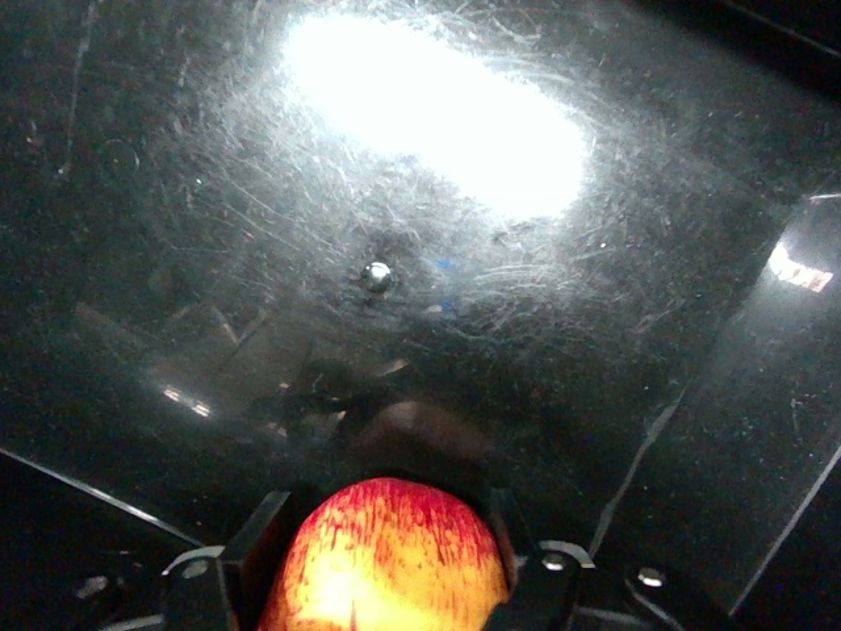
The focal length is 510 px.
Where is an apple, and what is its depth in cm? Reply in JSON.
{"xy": [392, 555], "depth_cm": 11.5}
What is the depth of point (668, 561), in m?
0.162
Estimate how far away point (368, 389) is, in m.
0.159
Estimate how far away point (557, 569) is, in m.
0.109
